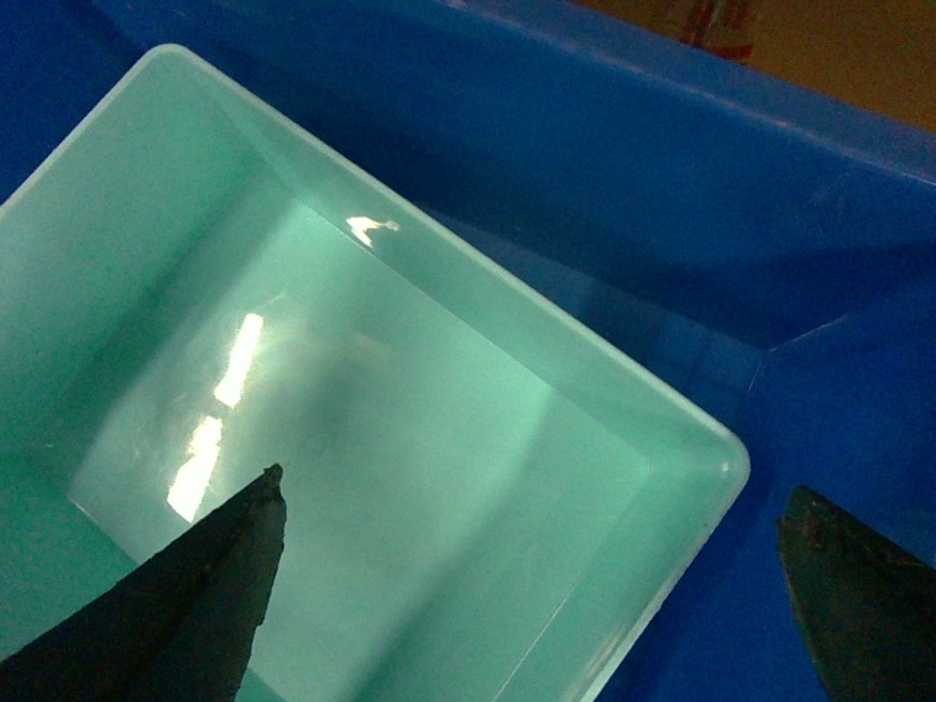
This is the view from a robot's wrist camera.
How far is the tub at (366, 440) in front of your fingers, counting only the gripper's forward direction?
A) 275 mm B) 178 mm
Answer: B)
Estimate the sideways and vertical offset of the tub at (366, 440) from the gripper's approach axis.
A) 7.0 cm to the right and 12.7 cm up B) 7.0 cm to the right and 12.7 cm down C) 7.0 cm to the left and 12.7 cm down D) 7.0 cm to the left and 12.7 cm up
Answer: C)
